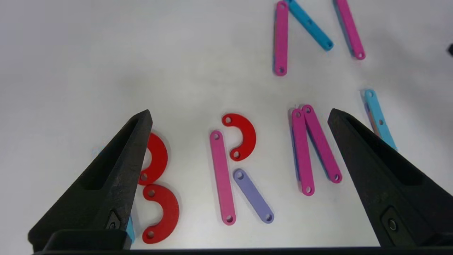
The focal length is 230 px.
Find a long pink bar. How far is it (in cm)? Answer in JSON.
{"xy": [299, 129], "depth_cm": 34.4}
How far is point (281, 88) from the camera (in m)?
0.36
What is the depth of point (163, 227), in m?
0.28
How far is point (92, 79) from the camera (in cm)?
29.9
